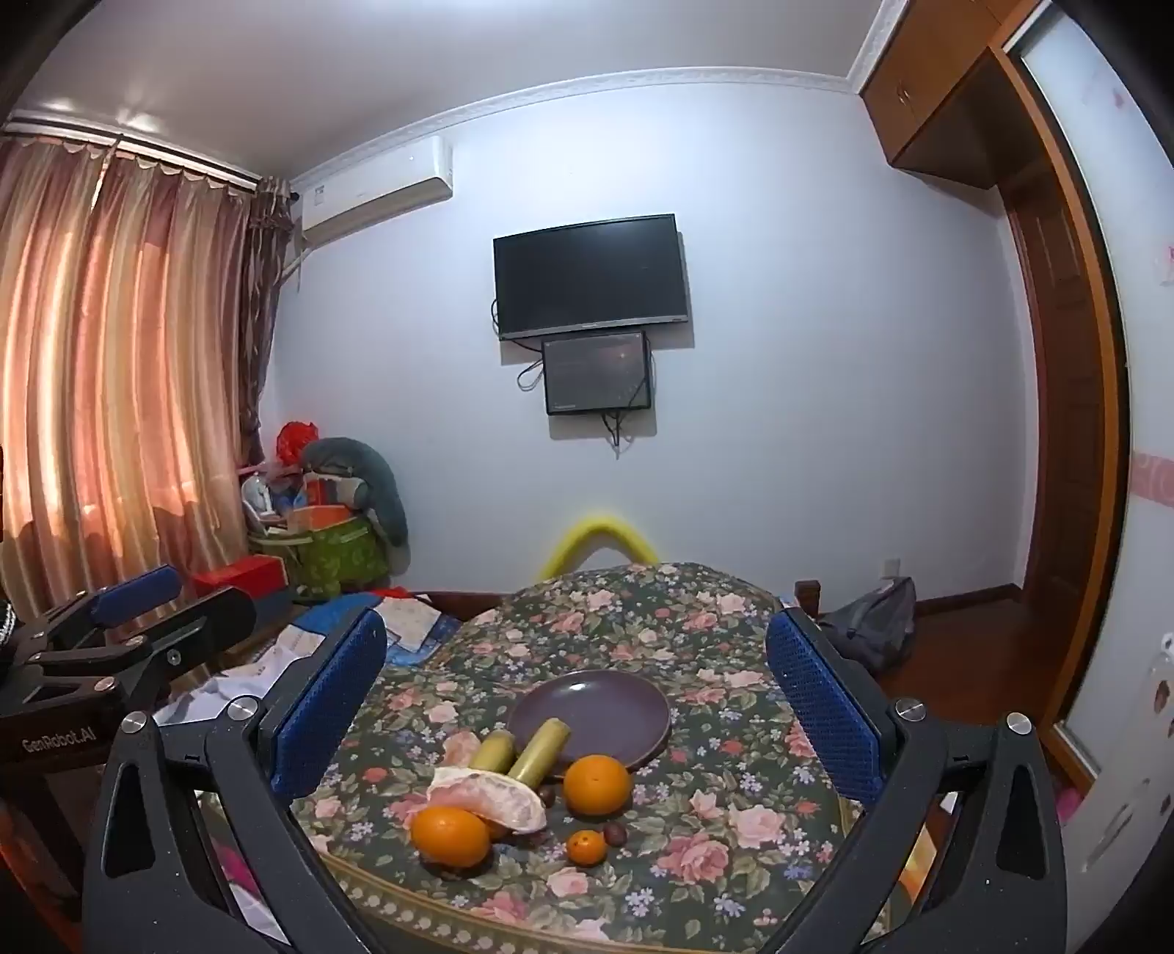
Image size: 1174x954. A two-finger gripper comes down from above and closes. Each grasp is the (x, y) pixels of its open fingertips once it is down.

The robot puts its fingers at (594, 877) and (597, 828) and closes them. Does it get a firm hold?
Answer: Yes

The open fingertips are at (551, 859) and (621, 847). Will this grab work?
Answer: Yes

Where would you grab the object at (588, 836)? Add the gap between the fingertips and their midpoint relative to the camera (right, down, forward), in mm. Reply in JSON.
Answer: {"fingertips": [[554, 853], [617, 848]], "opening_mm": 54, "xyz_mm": [11, 308, 292]}

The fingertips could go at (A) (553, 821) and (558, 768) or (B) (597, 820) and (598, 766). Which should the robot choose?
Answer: B

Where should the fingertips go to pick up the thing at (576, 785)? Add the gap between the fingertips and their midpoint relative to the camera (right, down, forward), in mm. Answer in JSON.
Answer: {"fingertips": [[550, 800], [642, 784]], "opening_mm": 89, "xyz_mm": [22, 289, 358]}

